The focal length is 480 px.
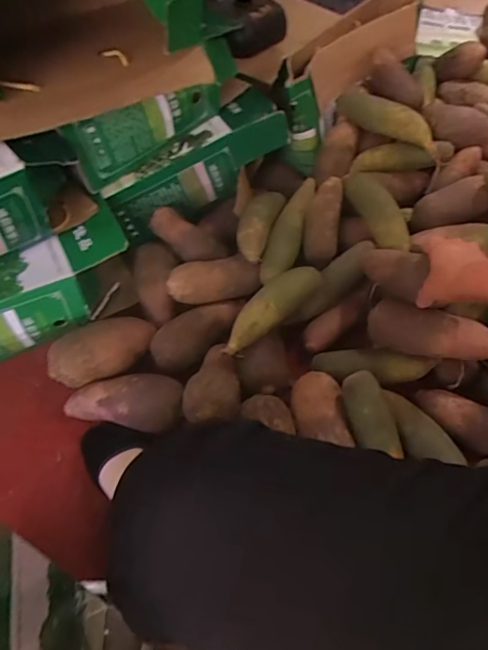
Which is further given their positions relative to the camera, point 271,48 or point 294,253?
point 271,48

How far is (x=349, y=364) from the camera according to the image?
0.72 meters

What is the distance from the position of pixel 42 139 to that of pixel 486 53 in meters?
0.95

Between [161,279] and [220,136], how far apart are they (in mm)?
265

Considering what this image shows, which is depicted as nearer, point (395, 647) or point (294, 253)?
point (395, 647)

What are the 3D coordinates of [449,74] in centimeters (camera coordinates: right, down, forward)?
(45.9, -55.9, 106.3)

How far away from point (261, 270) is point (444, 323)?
28.2 cm

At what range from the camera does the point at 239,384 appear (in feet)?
2.27

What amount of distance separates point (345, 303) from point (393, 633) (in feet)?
1.82

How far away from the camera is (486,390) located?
704mm

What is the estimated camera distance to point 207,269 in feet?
2.48

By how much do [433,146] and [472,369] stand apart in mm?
400

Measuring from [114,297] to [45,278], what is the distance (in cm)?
12.1

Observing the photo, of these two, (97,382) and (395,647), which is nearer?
(395,647)

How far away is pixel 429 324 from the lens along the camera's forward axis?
0.66 meters

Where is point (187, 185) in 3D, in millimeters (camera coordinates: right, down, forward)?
(-99, -245, 836)

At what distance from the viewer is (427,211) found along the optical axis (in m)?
0.81

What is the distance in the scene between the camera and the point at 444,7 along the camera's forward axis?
3.894 feet

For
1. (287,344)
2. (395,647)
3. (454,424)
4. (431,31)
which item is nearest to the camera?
(395,647)

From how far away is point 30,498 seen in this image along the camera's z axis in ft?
2.12

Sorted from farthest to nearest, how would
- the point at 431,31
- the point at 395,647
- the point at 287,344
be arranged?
the point at 431,31, the point at 287,344, the point at 395,647

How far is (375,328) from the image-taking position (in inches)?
28.18

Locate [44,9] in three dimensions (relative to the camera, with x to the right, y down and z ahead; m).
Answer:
(-0.300, -0.474, 0.717)
